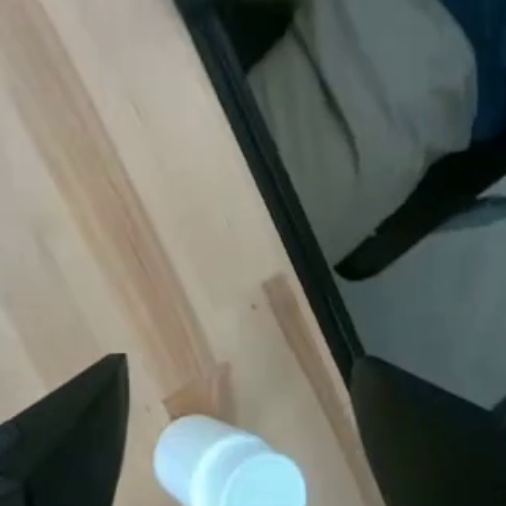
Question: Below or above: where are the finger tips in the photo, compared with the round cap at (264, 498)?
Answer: The finger tips appear above the round cap at (264, 498) in the photo.

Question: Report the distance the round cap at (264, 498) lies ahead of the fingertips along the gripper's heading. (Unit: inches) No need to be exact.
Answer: 2 in along the approach axis.

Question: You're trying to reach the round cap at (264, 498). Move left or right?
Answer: right

